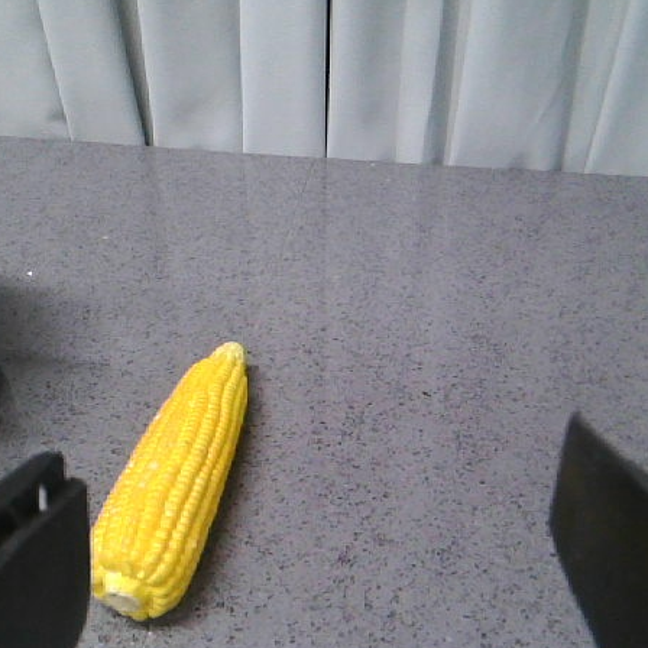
Q1. Would a gripper entering from the right border of the photo reach the corn sooner than one entering from the left border?
A1. no

Q2. After flipping this image so top swaps with bottom, is the corn on the right or left?
A2. left

